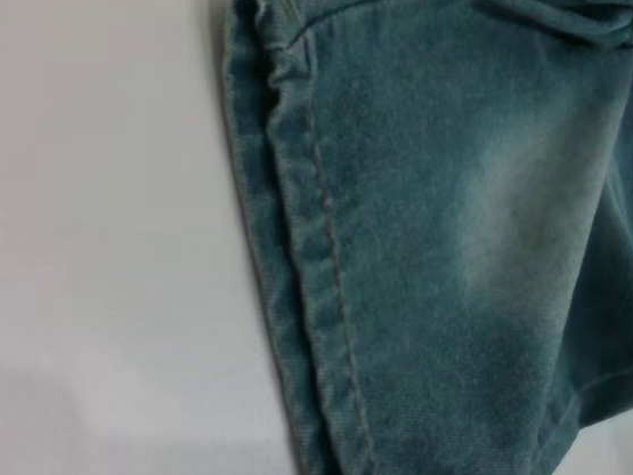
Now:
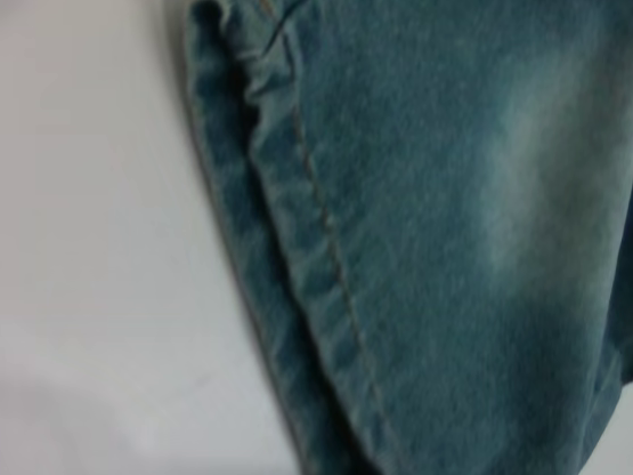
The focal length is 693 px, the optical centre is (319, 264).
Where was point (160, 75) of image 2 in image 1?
[206, 92]
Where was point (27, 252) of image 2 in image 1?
[96, 226]
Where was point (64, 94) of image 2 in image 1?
[132, 100]
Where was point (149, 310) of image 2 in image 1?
[185, 285]
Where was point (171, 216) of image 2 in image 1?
[207, 209]
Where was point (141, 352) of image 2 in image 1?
[177, 320]
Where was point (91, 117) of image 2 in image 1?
[151, 120]
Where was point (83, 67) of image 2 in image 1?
[148, 80]
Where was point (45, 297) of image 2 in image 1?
[106, 264]
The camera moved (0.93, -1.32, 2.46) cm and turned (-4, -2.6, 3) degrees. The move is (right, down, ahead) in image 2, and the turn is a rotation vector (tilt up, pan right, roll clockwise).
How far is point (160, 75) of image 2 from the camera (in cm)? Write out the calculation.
In image 1: (206, 92)
Lens distortion: small
Corrected for the turn = (206, 92) rotated by (4, 2.6, -3) degrees = (226, 46)
Parallax in x = 226 - 160 = 66 px
Pixels from centre = 226 - 319 = -93 px
Depth = (focal length * move right - pixels from centre * move ahead) / parallax = (693 * 0.93 - (-93) * 2.46) / 66 = (644.49 - (-228.78)) / 66 = 873.27 / 66 = 13.2 cm
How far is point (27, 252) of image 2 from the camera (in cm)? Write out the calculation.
In image 1: (96, 226)
Lens distortion: small
Corrected for the turn = (96, 226) rotated by (4, 2.6, -3) degrees = (126, 189)
Parallax in x = 126 - 27 = 99 px
Pixels from centre = 126 - 319 = -193 px
Depth = (focal length * move right - pixels from centre * move ahead) / parallax = (693 * 0.93 - (-193) * 2.46) / 99 = (644.49 - (-474.78)) / 99 = 1119.27 / 99 = 11.3 cm
